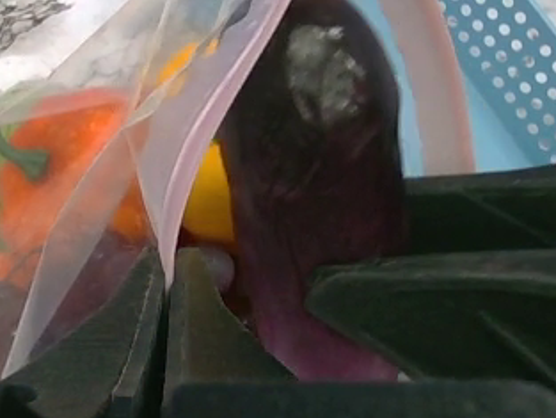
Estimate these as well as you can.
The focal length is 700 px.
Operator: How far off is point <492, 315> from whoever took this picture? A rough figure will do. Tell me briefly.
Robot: Around 153 millimetres.
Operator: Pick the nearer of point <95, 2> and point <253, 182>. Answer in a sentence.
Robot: Point <253, 182> is closest.
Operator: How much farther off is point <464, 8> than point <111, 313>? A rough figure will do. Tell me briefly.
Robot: Close to 444 millimetres.
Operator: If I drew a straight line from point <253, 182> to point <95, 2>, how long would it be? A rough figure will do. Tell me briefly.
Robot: Best guess: 336 millimetres.
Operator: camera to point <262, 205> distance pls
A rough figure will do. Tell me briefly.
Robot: Roughly 168 millimetres from the viewpoint.
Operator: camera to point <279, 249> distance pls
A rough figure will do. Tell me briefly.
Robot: Roughly 170 millimetres from the viewpoint.
